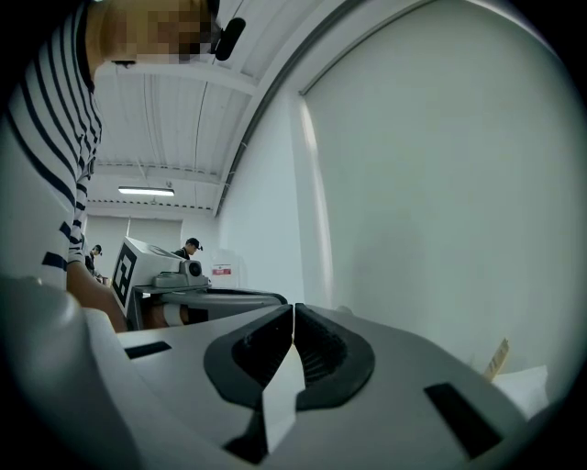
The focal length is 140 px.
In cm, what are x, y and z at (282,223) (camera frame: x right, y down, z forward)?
(-5.5, -5.7, 69.3)

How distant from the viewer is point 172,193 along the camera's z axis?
2.067 metres

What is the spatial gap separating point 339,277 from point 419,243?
342 mm

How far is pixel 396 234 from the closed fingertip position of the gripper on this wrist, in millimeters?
463

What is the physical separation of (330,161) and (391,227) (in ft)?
1.515

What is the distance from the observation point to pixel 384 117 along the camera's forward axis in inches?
16.45

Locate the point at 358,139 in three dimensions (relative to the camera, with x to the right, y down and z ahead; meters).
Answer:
(0.295, -0.437, 0.532)

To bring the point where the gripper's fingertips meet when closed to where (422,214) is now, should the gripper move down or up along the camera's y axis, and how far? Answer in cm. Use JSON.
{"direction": "up", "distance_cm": 11.7}

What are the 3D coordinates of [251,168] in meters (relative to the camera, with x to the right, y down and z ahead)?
(-0.419, -0.662, 1.275)

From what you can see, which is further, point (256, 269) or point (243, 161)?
point (243, 161)

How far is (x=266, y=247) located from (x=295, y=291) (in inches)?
14.36

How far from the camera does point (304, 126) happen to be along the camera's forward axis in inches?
30.96

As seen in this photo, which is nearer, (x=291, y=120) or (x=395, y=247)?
(x=395, y=247)

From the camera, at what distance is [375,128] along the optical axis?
1.505ft

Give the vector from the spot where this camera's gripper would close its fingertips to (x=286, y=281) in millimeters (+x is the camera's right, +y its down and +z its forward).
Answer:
(-27, 166, 528)

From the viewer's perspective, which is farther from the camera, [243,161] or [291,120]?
[243,161]

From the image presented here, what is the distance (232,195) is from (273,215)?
1606mm

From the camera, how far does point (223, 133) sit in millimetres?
1518

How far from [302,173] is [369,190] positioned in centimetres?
33.4

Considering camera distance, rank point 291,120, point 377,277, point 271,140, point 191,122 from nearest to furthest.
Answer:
point 377,277, point 291,120, point 271,140, point 191,122

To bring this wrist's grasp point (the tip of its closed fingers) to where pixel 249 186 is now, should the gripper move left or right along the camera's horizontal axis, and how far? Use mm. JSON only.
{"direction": "left", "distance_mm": 431}

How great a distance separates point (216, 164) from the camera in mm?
2082

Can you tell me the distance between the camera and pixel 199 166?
6.651 feet

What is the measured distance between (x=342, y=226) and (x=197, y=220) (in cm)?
420.0

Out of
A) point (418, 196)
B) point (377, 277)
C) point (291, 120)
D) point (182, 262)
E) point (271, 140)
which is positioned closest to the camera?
point (182, 262)

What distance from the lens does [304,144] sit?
73.5 centimetres

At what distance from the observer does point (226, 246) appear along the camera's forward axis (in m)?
2.165
